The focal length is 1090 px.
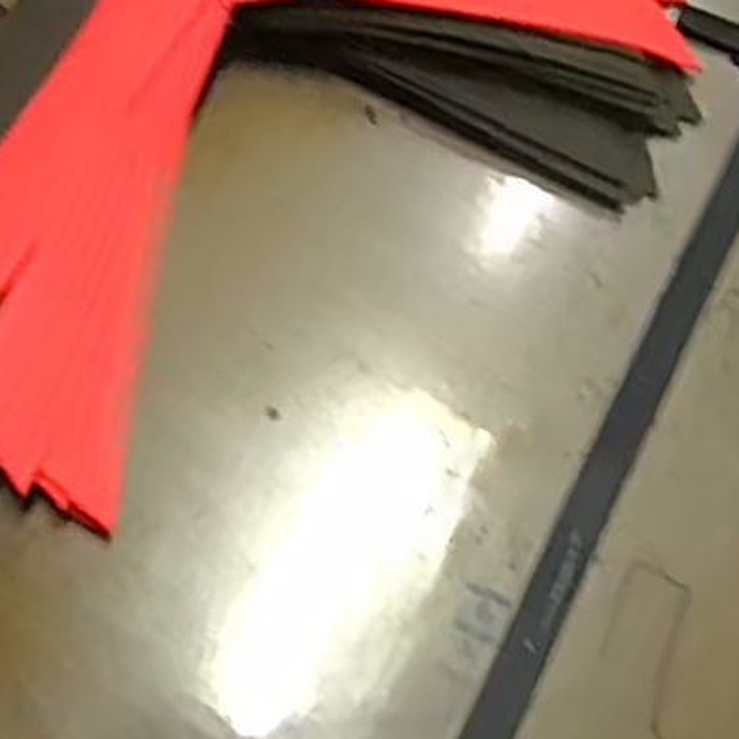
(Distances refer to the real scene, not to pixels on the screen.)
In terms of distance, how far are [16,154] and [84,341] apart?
7.3cm

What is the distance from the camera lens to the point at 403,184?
0.419 meters

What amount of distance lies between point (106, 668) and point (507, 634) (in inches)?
5.07

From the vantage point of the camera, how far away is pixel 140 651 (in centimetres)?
34.6

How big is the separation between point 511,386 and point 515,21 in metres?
0.145

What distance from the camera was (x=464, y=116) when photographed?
0.426m

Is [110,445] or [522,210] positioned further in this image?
[522,210]

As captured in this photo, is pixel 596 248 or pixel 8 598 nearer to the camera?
pixel 8 598

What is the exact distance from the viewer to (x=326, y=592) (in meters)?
0.359

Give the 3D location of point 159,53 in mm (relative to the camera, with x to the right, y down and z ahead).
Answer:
(-76, -115, 385)

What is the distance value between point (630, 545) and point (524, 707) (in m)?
0.065

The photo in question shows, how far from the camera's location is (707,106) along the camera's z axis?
439 mm

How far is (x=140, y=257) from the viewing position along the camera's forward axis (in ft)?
1.259

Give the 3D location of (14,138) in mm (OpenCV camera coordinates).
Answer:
(-127, -83, 377)

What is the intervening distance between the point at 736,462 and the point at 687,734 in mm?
94

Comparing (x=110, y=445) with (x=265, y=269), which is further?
(x=265, y=269)

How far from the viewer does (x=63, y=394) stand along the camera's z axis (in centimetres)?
35.8

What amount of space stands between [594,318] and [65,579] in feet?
0.684

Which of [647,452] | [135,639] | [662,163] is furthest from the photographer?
[662,163]

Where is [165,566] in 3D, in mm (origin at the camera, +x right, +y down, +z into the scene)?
(-67, 64, 355)

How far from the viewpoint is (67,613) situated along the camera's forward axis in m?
0.346

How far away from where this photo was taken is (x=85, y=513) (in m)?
0.346

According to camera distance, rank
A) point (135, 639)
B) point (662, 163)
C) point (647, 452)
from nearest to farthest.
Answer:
point (135, 639)
point (647, 452)
point (662, 163)
